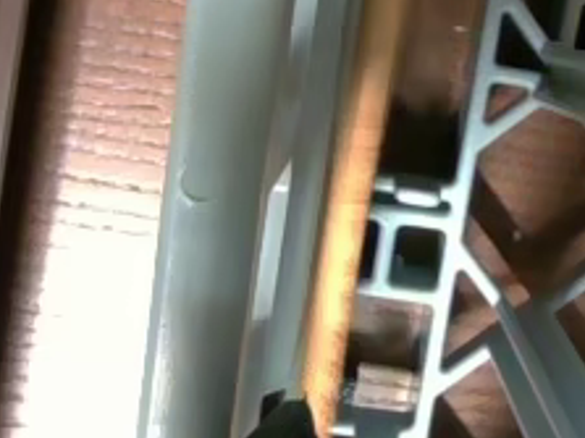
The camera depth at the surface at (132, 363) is 20 cm.
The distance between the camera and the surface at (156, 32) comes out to 18 cm.
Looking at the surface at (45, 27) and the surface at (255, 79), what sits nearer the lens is the surface at (255, 79).
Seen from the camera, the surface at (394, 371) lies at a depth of 19 cm.
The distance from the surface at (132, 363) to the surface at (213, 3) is 13 cm.
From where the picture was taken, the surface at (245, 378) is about 9 cm away.
